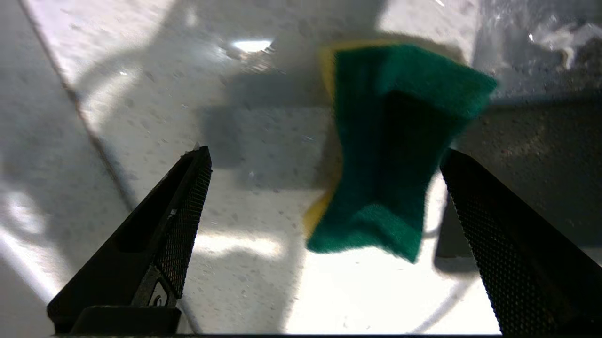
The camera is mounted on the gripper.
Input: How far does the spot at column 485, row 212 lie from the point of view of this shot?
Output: Roughly 8.7 centimetres
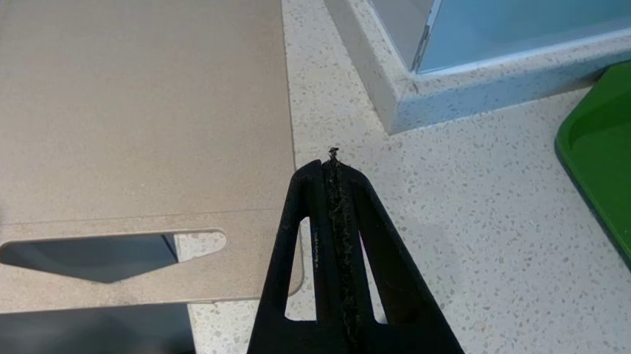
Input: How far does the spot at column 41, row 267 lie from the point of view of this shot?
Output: Roughly 30.0 centimetres
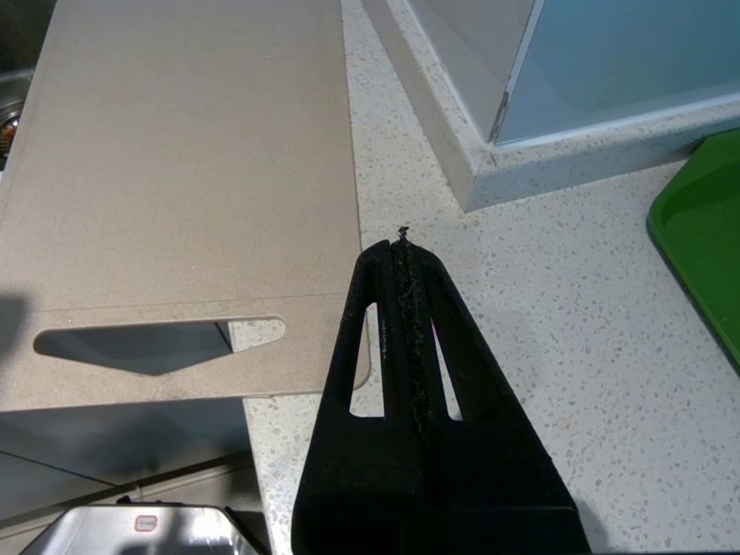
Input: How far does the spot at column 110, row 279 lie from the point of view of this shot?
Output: Roughly 31.4 centimetres
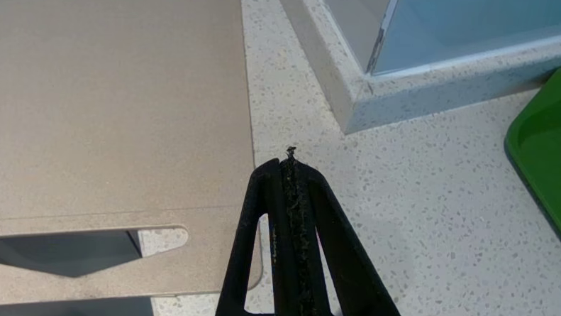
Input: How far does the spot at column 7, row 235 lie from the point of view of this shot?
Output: Roughly 29.1 centimetres
